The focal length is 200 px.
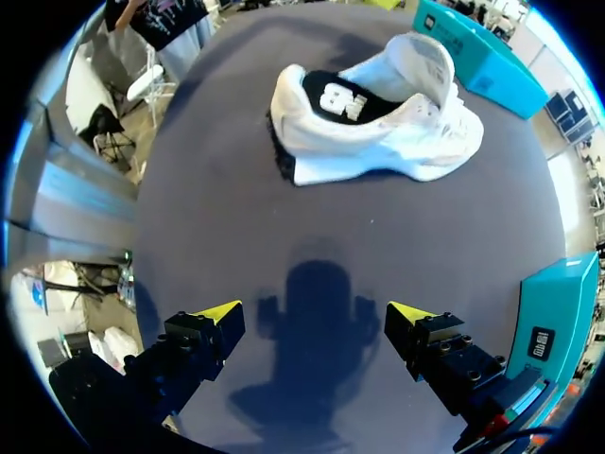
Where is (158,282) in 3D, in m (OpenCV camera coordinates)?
(-0.223, 0.070, 0.210)

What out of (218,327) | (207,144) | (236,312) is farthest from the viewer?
(207,144)

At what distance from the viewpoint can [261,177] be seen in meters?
0.228

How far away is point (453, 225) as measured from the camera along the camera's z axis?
212mm

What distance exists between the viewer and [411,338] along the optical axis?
7.2cm

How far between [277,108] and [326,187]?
0.356 ft

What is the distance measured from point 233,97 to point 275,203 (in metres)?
0.215

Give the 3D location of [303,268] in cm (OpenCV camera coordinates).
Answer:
(-1.3, 3.8, 21.0)

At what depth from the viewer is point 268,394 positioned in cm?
18.6

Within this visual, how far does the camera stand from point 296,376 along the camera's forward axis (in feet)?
0.625

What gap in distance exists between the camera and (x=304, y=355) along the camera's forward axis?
195 millimetres

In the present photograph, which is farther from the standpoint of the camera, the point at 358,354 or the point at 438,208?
the point at 438,208

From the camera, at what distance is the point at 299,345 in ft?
0.646

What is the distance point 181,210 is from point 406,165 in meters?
0.290

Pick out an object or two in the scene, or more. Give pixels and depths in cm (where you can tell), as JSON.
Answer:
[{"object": "white tongue", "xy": [424, 61]}, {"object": "dark insole", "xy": [340, 98], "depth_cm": 15.2}]

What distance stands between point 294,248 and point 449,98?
0.215 meters

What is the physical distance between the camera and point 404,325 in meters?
0.081
